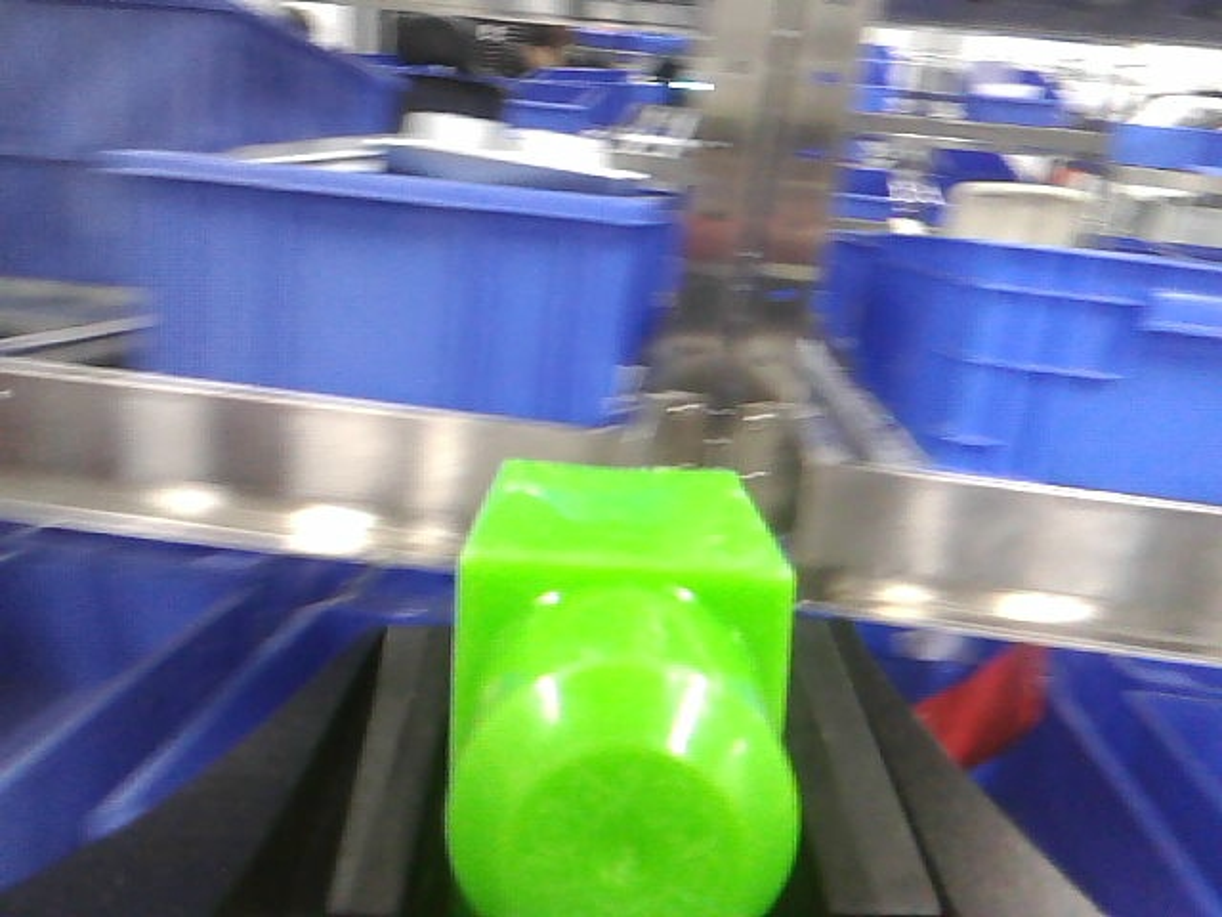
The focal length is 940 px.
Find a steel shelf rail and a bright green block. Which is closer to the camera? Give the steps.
Steel shelf rail: at (289, 469), depth ~ 62.8 cm
Bright green block: at (621, 709), depth ~ 7.9 cm
Comparison: 7.9 < 62.8
Answer: bright green block
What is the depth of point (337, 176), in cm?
58.7
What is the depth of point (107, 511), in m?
0.632
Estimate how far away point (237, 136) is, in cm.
91.3
